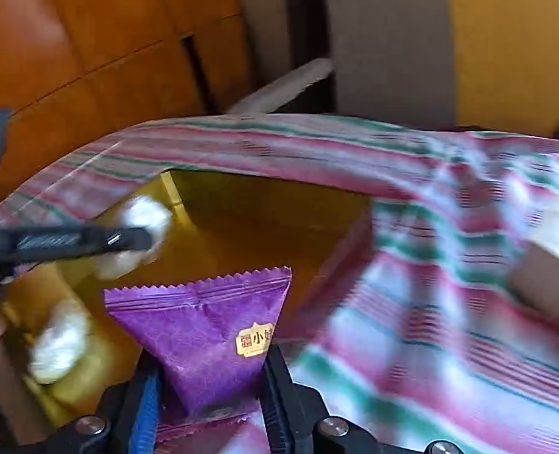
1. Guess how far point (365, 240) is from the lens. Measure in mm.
290 millimeters, roughly.
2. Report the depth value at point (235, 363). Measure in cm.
Roughly 10.4 centimeters.
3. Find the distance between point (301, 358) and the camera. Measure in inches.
9.5 inches.
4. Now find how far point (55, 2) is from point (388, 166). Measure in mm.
Approximately 972 millimeters.
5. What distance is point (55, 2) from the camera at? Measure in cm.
76.3 centimeters or so.
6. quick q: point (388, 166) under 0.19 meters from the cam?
no
